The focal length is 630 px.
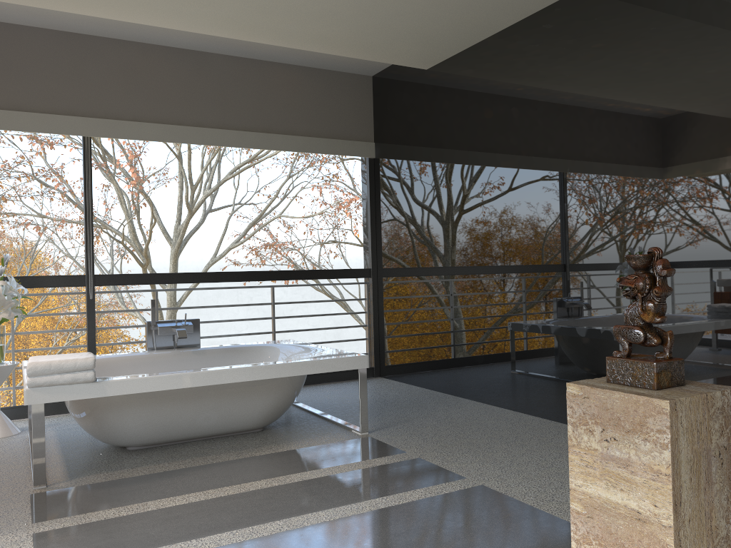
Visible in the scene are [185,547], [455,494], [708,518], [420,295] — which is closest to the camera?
[708,518]

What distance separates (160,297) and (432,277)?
3096mm

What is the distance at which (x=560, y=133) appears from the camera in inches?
164

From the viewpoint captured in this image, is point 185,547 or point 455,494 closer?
point 185,547

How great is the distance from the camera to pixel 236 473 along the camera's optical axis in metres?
3.31

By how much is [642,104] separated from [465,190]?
1.66 meters

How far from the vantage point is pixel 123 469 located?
3429 mm

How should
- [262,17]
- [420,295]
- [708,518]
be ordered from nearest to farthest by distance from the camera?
[708,518]
[262,17]
[420,295]

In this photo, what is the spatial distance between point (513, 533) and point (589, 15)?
10.2ft

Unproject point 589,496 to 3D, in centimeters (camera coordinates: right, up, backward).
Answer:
(62, -63, -174)

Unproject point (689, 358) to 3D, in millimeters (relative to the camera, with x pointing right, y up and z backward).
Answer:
(1736, -486, -3386)

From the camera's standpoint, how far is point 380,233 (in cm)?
622

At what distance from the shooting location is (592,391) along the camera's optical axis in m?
1.72

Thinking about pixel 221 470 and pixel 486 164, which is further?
pixel 486 164

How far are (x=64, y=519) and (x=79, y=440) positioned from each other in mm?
1473

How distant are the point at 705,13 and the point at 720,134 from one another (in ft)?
2.10

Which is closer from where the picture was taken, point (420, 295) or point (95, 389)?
point (95, 389)

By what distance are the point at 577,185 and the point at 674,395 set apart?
2662mm

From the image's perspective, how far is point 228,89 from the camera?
18.4 ft

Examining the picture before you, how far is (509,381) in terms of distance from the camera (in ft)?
15.2

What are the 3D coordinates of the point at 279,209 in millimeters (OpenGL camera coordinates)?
(-1052, 713, -7740)

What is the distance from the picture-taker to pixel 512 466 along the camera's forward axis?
330 centimetres

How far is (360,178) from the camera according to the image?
8.66 m
